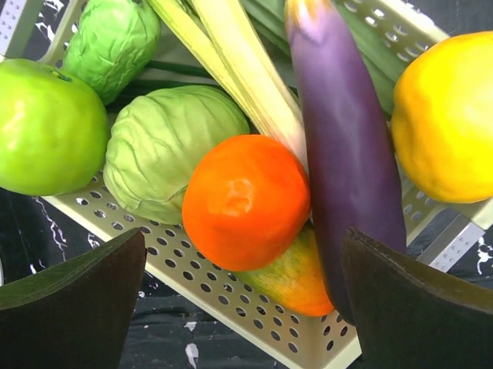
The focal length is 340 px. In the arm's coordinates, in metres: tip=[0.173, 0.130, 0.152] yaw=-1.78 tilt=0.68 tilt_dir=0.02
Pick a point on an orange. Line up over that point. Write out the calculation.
Orange: pixel (247, 200)
Where the gripper would land: (248, 224)
Error right in the image: about -0.001 m
Error up in the image: about 0.012 m
Image right, in the arm's axes = (cos(yaw), sin(yaw)) = (cos(-1.78), sin(-1.78)) = (-0.208, -0.978)
Image up, in the arm's axes = (-sin(yaw), cos(yaw)) = (0.978, -0.208)
Move = error right * image right + error up * image up = -0.001 * (-0.208, -0.978) + 0.012 * (0.978, -0.208) = (0.012, -0.002) m
New position = tip + move = (0.173, 0.130) + (0.012, -0.002) = (0.185, 0.128) m
Length of the move = sqrt(0.012^2 + (-0.002)^2) = 0.012 m
Lined up to begin with (within 0.02 m)? 0.012 < 0.02, so yes
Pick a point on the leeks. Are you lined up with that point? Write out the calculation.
Leeks: pixel (243, 71)
Where the gripper would land: (248, 224)
Error right in the image: about -0.009 m
Error up in the image: about 0.075 m
Image right, in the arm's axes = (cos(yaw), sin(yaw)) = (cos(-1.78), sin(-1.78)) = (-0.208, -0.978)
Image up, in the arm's axes = (-sin(yaw), cos(yaw)) = (0.978, -0.208)
Move = error right * image right + error up * image up = -0.009 * (-0.208, -0.978) + 0.075 * (0.978, -0.208) = (0.075, -0.007) m
New position = tip + move = (0.173, 0.130) + (0.075, -0.007) = (0.248, 0.123) m
Length of the move = sqrt(0.075^2 + (-0.007)^2) = 0.075 m
Lined up (within 0.02 m)? 0.075 >= 0.02, so no
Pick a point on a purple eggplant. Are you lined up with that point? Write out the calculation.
Purple eggplant: pixel (345, 148)
Where the gripper would land: (248, 224)
Error right in the image: about 0.044 m
Error up in the image: about 0.036 m
Image right, in the arm's axes = (cos(yaw), sin(yaw)) = (cos(-1.78), sin(-1.78)) = (-0.208, -0.978)
Image up, in the arm's axes = (-sin(yaw), cos(yaw)) = (0.978, -0.208)
Move = error right * image right + error up * image up = 0.044 * (-0.208, -0.978) + 0.036 * (0.978, -0.208) = (0.026, -0.051) m
New position = tip + move = (0.173, 0.130) + (0.026, -0.051) = (0.199, 0.079) m
Length of the move = sqrt(0.026^2 + (-0.051)^2) = 0.057 m
Lined up (within 0.02 m)? 0.057 >= 0.02, so no
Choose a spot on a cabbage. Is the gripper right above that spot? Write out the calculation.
Cabbage: pixel (164, 148)
Where the gripper would land: (248, 224)
Error right in the image: about -0.048 m
Error up in the image: about 0.034 m
Image right, in the arm's axes = (cos(yaw), sin(yaw)) = (cos(-1.78), sin(-1.78)) = (-0.208, -0.978)
Image up, in the arm's axes = (-sin(yaw), cos(yaw)) = (0.978, -0.208)
Move = error right * image right + error up * image up = -0.048 * (-0.208, -0.978) + 0.034 * (0.978, -0.208) = (0.043, 0.040) m
New position = tip + move = (0.173, 0.130) + (0.043, 0.040) = (0.216, 0.170) m
Length of the move = sqrt(0.043^2 + 0.040^2) = 0.059 m
Lined up (within 0.02 m)? 0.059 >= 0.02, so no
